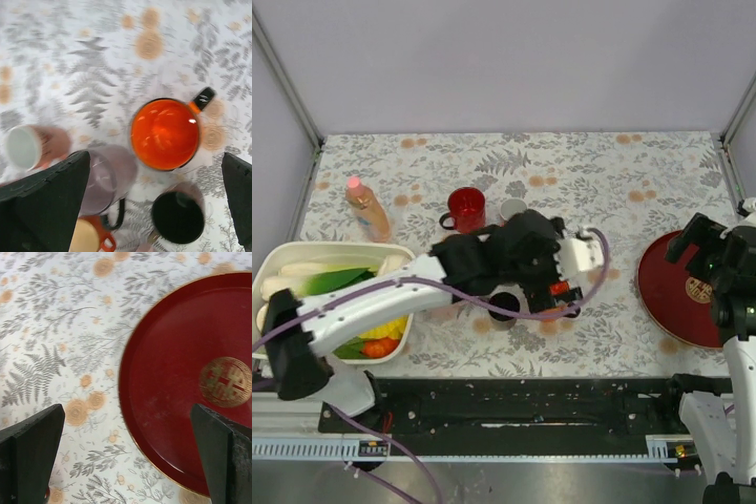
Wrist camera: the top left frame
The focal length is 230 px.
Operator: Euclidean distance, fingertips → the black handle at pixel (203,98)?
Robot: Close to 7.6 inches.
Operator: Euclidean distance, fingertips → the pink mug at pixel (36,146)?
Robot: Close to 9.7 inches.
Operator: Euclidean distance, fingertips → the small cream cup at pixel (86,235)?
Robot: Close to 10.5 inches.
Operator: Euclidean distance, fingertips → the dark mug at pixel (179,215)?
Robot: Close to 8.3 inches.
